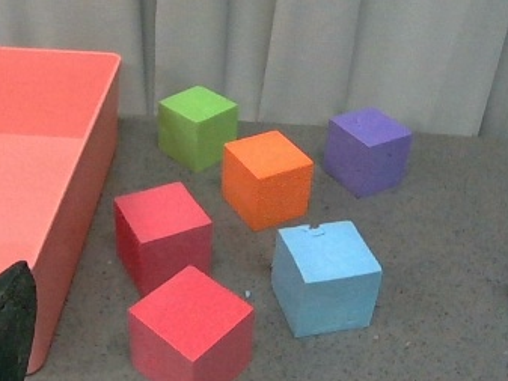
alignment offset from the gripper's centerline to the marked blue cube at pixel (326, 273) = 60 mm to the right, then 203 mm down.
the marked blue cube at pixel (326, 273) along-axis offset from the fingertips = 253 mm.
